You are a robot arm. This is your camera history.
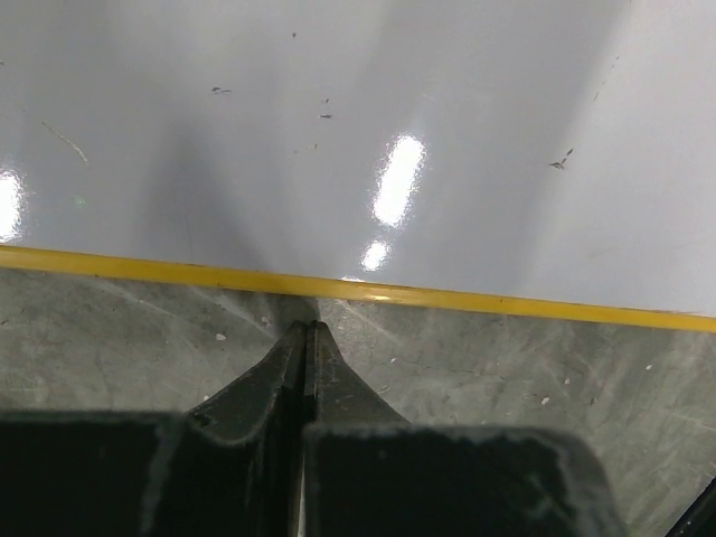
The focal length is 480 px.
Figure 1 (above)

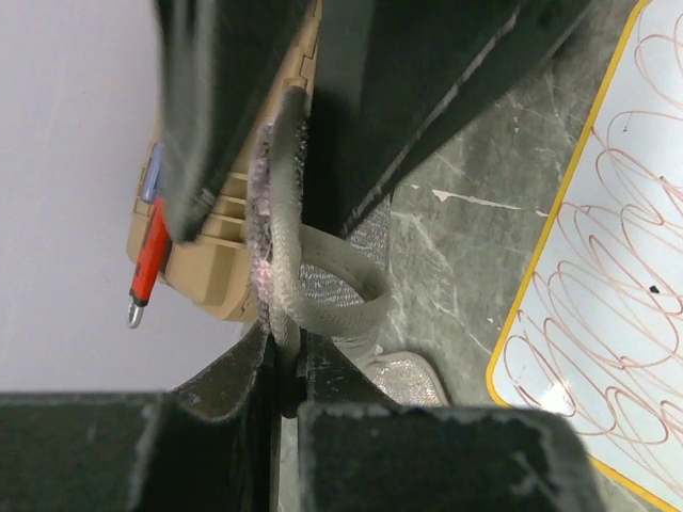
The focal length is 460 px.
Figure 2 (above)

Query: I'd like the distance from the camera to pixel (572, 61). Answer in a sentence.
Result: The range from the camera to pixel (572, 61) is 39.9cm.
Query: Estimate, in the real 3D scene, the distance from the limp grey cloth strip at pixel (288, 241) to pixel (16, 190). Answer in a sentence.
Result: The actual distance between the limp grey cloth strip at pixel (288, 241) and pixel (16, 190) is close to 50.4cm.
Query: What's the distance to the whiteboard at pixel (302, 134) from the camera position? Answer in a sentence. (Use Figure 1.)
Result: The scene depth at the whiteboard at pixel (302, 134) is 12.7cm.
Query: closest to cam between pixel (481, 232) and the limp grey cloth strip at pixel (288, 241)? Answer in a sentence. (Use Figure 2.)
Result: Between pixel (481, 232) and the limp grey cloth strip at pixel (288, 241), the lens is nearest to the limp grey cloth strip at pixel (288, 241).
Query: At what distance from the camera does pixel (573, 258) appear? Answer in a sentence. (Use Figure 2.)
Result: The scene depth at pixel (573, 258) is 37.1cm.
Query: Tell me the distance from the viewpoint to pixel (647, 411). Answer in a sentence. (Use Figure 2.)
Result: Looking through the camera, pixel (647, 411) is about 32.1cm away.
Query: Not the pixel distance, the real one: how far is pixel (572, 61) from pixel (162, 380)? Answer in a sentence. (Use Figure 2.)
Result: The estimated distance from pixel (162, 380) to pixel (572, 61) is 62.1cm.
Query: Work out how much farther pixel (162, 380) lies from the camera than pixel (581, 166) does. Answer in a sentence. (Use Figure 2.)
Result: Along the depth axis, pixel (162, 380) lies beyond pixel (581, 166) by 27.1cm.
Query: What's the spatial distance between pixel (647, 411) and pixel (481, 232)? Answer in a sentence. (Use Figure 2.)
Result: A string stretched from pixel (647, 411) to pixel (481, 232) would measure 18.9cm.
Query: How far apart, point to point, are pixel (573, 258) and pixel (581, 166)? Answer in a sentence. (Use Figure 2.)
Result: Pixel (581, 166) lies at a distance from pixel (573, 258) of about 7.4cm.
